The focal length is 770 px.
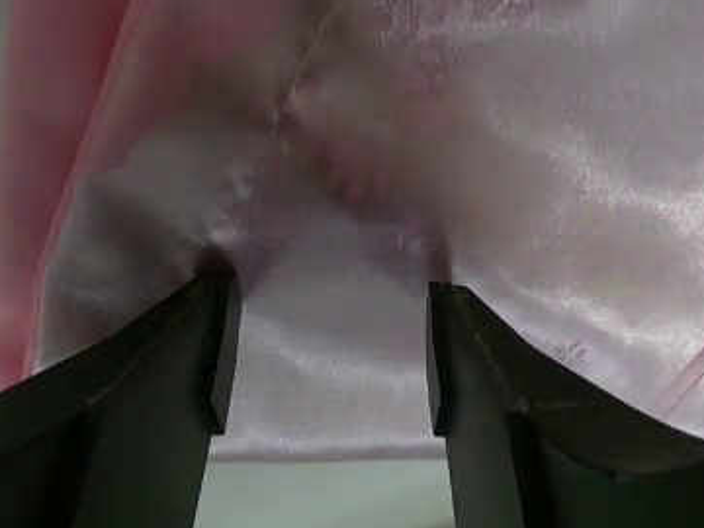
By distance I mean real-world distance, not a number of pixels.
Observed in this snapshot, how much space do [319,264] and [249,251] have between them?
0.01 m

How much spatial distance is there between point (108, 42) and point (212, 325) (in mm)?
54

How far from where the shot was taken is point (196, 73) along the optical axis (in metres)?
0.11

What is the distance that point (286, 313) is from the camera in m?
0.15

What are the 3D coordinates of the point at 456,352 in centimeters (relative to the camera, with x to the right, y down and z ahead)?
(1.6, 1.4, 12.0)

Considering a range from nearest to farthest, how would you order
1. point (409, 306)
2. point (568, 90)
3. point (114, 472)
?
1. point (114, 472)
2. point (568, 90)
3. point (409, 306)

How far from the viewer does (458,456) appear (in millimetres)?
119

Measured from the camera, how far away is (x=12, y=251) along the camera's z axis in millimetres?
124

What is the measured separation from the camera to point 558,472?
0.06m

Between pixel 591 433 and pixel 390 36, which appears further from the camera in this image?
pixel 390 36

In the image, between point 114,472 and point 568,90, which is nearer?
point 114,472

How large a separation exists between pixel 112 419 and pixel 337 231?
6.3 cm

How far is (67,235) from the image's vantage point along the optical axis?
0.12 metres

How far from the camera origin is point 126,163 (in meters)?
0.12

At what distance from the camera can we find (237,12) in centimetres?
10.7

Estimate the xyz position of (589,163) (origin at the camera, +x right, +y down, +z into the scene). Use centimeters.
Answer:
(4.8, -2.0, 15.2)

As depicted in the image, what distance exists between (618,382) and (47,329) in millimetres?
139

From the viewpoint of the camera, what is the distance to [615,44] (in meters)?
0.13

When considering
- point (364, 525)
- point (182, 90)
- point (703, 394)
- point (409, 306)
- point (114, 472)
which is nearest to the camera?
point (114, 472)

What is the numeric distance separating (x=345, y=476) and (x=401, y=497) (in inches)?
1.23

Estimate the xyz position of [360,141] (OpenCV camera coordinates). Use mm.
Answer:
(2, -21, 128)

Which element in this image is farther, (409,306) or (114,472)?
(409,306)

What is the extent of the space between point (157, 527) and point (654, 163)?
0.12 metres
